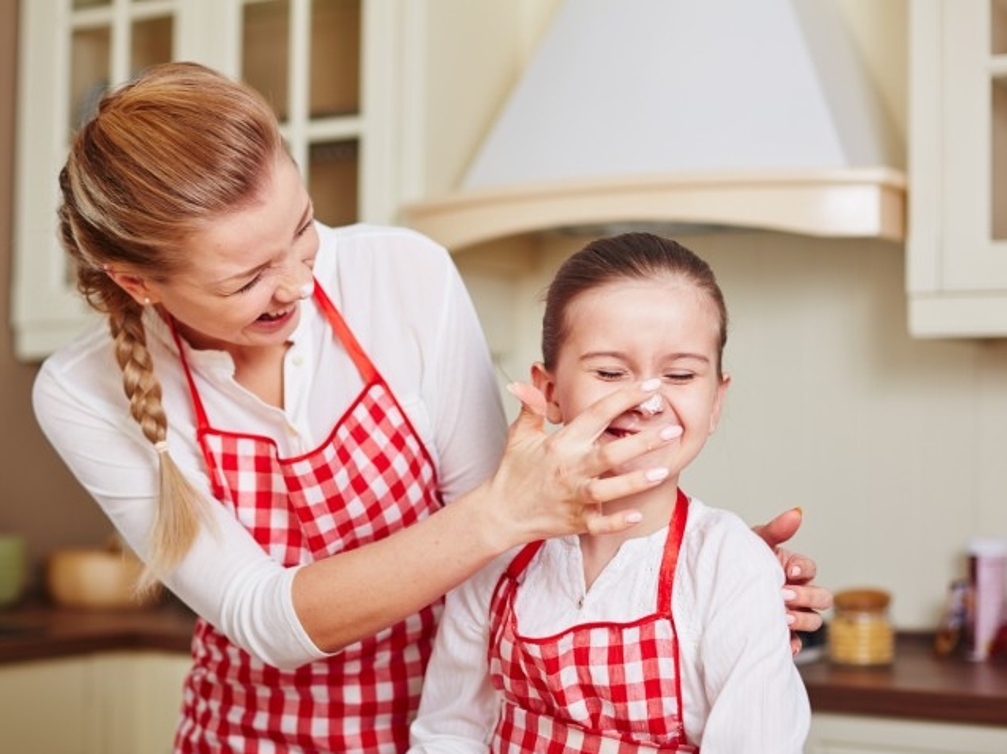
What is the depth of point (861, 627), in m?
2.414
